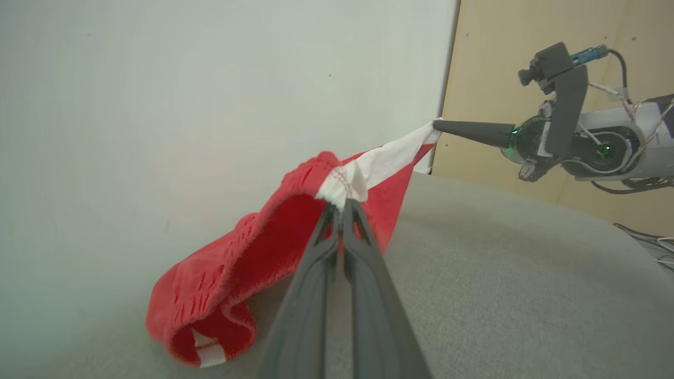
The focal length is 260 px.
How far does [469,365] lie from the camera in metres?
0.208

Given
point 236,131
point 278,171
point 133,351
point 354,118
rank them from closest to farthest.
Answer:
point 133,351
point 236,131
point 278,171
point 354,118

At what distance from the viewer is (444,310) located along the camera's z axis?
0.261 m

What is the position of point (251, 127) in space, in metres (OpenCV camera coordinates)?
(-0.157, -0.132, 0.450)

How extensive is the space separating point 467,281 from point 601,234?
334 millimetres

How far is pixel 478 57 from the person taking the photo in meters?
1.094

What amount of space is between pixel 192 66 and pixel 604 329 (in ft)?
1.919

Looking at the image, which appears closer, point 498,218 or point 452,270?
point 452,270

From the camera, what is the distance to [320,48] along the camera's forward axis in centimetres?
54.3

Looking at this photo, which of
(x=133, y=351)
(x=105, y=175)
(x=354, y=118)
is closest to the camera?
(x=133, y=351)

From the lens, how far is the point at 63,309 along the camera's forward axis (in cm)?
28.6

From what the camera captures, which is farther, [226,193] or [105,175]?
[226,193]

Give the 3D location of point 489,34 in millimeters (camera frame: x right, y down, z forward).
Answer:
(622, -702, 1045)

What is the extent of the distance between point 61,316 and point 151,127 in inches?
10.01

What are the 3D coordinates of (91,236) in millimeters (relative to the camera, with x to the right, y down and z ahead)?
(-302, 41, 296)

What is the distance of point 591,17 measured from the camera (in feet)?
2.736

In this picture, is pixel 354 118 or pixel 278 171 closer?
pixel 278 171

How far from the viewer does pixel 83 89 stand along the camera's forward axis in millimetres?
264

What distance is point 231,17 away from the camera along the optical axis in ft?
1.242

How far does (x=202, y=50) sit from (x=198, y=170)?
0.567ft

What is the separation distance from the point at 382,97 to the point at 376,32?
0.177 m

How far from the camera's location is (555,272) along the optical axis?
0.332m

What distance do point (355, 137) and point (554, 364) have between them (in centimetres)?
62.4
